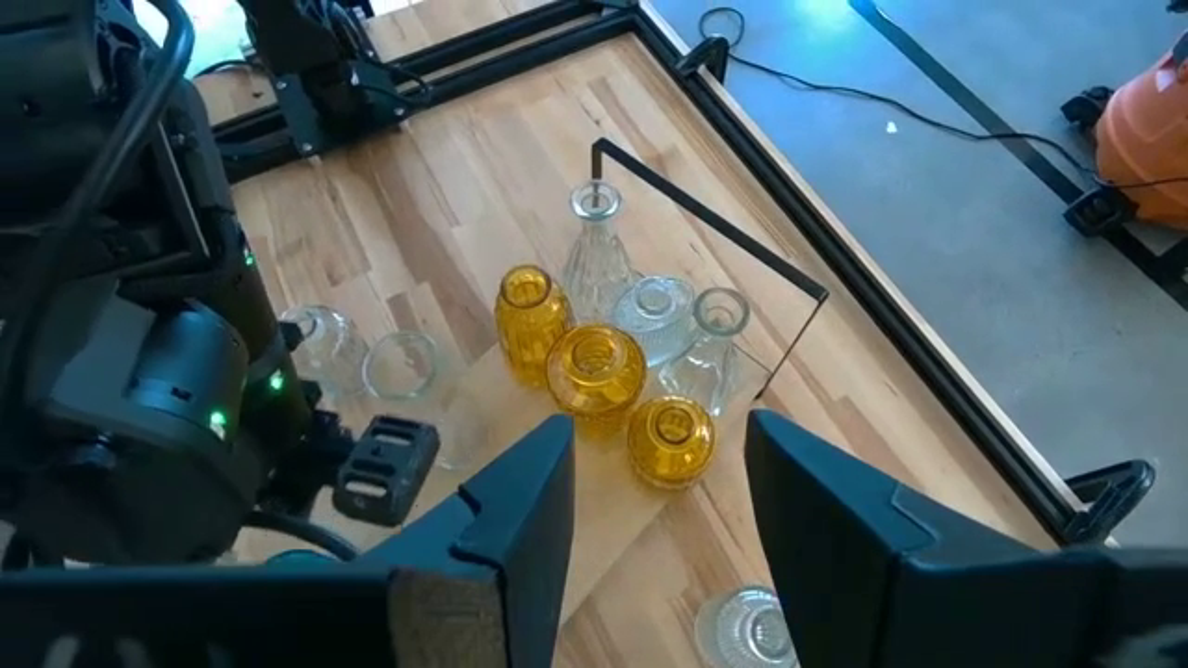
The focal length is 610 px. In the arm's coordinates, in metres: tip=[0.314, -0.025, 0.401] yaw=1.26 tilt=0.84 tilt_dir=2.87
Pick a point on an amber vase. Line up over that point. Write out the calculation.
Amber vase: pixel (596, 359)
Going straight down, the gripper lands at: (643, 600)
Error right in the picture ≈ -0.031 m
Error up in the picture ≈ 0.145 m
Picture right, in the arm's axes = (cos(yaw), sin(yaw)) = (cos(1.26), sin(1.26)) = (0.306, 0.952)
Picture up, in the arm's axes = (-sin(yaw), cos(yaw)) = (-0.952, 0.306)
Move = error right × picture right + error up × picture up = -0.031 × (0.306, 0.952) + 0.145 × (-0.952, 0.306) = (-0.148, 0.015) m
Target = tip + move = (0.314, -0.025) + (-0.148, 0.015) = (0.166, -0.010) m
Length of the move = √((-0.148)² + 0.015²) = 0.149 m
Already lined up (within 0.02 m)? 0.149 ≥ 0.02, so no
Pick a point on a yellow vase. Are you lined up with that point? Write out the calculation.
Yellow vase: pixel (533, 321)
Going straight down, the gripper lands at: (643, 600)
Error right in the picture ≈ -0.076 m
Error up in the picture ≈ 0.173 m
Picture right, in the arm's axes = (cos(yaw), sin(yaw)) = (cos(1.26), sin(1.26)) = (0.306, 0.952)
Picture up, in the arm's axes = (-sin(yaw), cos(yaw)) = (-0.952, 0.306)
Move = error right × picture right + error up × picture up = -0.076 × (0.306, 0.952) + 0.173 × (-0.952, 0.306) = (-0.188, -0.019) m
Target = tip + move = (0.314, -0.025) + (-0.188, -0.019) = (0.126, -0.044) m
Length of the move = √((-0.188)² + (-0.019)²) = 0.189 m
Lined up (within 0.02 m)? 0.189 ≥ 0.02, so no
